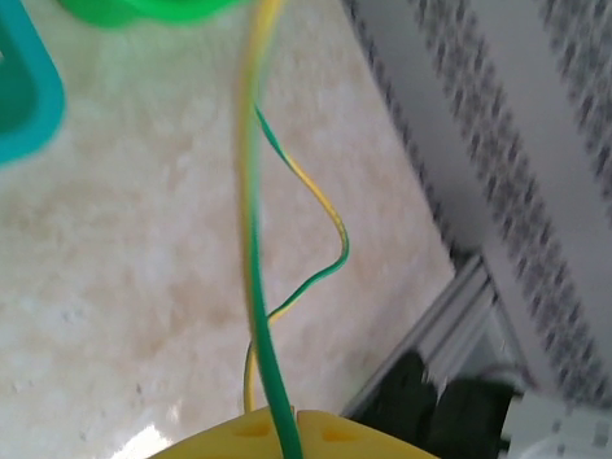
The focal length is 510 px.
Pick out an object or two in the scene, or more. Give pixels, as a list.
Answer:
- green-and-yellow cable (256, 192)

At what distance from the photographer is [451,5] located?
608 millimetres

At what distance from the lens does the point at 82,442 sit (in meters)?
0.32

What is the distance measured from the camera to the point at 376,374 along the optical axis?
1.739 ft

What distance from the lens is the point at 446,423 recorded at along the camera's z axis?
0.42 meters

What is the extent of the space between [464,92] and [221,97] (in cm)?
33.4

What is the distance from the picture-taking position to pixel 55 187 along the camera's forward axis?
341 mm

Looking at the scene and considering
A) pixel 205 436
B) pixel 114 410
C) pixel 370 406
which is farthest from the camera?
pixel 370 406

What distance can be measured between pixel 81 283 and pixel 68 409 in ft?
0.27

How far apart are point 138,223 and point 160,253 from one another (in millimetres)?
28

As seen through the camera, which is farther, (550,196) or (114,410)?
(550,196)

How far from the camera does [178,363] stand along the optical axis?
379 millimetres

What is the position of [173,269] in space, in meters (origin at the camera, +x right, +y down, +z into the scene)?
(-0.103, 0.031, 0.392)

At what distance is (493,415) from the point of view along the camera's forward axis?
40.4 cm

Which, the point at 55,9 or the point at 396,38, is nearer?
the point at 55,9

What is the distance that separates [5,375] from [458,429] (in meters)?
0.33

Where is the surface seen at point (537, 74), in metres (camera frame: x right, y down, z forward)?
(0.260, -0.174, 0.585)

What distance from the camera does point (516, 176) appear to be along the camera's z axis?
2.124ft
